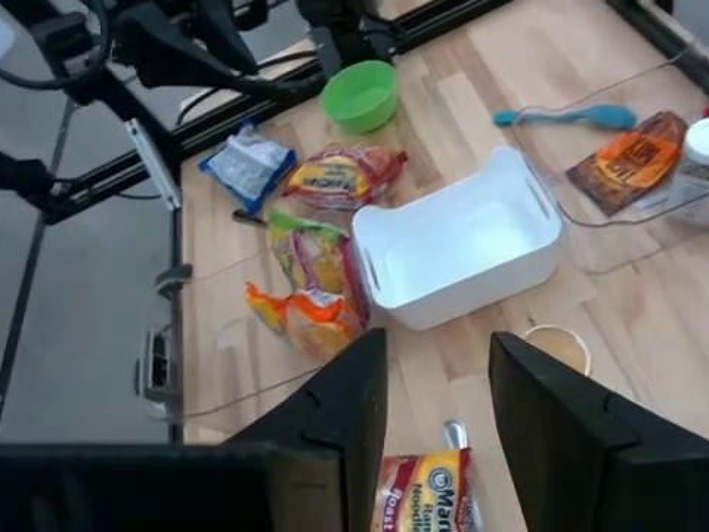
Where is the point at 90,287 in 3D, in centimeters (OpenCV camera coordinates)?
(-112.2, 9.2, 214.7)

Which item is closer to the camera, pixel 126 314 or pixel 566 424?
pixel 566 424

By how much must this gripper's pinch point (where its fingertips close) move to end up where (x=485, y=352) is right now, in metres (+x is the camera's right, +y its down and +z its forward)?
(0.115, 0.070, 0.376)

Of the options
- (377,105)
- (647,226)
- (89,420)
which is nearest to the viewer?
(647,226)

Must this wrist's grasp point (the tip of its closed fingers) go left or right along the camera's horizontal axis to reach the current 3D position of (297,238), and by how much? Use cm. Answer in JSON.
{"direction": "left", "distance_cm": 7.8}

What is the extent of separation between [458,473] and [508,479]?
0.05 meters

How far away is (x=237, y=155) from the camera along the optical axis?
737 mm

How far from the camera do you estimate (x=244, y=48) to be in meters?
0.37

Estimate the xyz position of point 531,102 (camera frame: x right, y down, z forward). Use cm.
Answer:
(23.9, -22.1, 63.1)

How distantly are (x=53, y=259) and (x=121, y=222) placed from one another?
1.194 feet

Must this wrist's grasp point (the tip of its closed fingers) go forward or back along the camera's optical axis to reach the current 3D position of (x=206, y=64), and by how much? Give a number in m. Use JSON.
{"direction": "forward", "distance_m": 0.248}

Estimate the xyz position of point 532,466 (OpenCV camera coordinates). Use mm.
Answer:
(30, 34, 78)

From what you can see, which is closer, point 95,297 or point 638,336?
point 638,336

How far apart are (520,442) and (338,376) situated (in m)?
0.04

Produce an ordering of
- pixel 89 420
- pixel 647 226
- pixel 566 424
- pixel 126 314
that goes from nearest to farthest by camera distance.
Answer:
pixel 566 424 → pixel 647 226 → pixel 89 420 → pixel 126 314

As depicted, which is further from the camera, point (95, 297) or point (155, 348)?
point (95, 297)

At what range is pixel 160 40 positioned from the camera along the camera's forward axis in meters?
0.35

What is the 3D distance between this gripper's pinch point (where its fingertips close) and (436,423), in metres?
0.39

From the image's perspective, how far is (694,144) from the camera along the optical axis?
1.278 feet

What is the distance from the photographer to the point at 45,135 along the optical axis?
3.10m

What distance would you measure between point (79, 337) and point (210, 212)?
153.4cm

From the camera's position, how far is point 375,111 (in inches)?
27.27

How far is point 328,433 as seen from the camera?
6.2 centimetres

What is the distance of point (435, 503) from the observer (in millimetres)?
394

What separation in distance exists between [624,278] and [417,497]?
0.960 ft

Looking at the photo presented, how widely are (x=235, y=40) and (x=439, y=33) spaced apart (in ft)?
1.69

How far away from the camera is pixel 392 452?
18.55 inches
